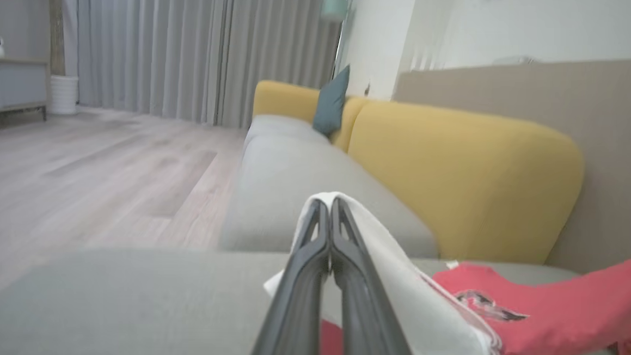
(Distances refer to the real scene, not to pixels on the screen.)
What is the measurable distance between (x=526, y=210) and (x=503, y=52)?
104.9cm

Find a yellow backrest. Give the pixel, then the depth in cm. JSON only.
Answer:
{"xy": [458, 177], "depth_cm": 72.3}

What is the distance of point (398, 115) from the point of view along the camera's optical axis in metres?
1.161

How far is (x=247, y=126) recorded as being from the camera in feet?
11.972

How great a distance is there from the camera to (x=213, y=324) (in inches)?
11.39

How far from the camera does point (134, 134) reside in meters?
2.405

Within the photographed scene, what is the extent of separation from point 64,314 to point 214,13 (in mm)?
3685

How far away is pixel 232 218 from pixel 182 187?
40.61 inches

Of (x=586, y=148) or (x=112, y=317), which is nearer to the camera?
(x=112, y=317)

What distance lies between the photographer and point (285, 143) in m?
1.354

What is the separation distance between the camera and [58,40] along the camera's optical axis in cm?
244.6

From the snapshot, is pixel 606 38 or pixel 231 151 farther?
pixel 231 151

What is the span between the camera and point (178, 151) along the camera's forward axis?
2.152 metres

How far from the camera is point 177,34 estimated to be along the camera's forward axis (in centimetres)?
318.6

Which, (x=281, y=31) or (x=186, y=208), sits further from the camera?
(x=281, y=31)

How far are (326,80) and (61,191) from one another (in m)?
3.101

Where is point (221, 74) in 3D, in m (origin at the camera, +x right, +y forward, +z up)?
(-1.176, 3.416, 1.294)

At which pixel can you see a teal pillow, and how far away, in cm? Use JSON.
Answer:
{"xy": [330, 103], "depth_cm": 190.7}

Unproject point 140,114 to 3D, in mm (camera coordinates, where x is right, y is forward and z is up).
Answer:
(-2154, 3337, 781)
